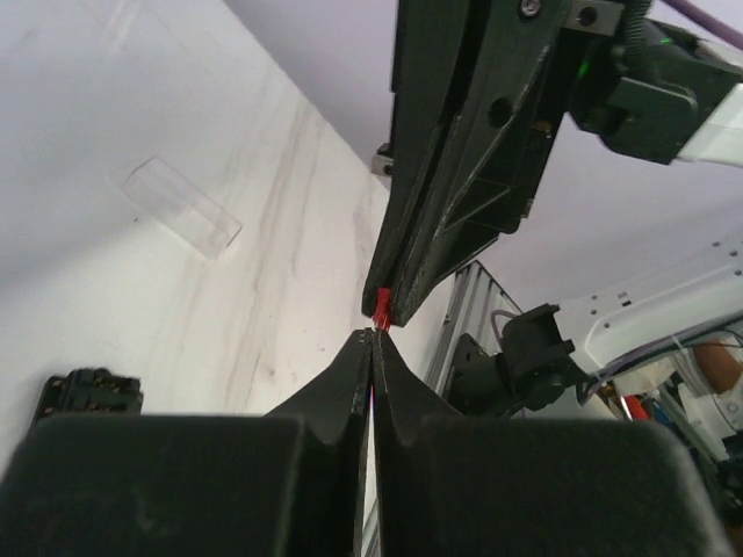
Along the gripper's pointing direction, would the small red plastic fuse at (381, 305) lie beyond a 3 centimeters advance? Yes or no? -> No
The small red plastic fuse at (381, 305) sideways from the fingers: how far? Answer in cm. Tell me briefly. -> 1.0 centimeters right, roughly.
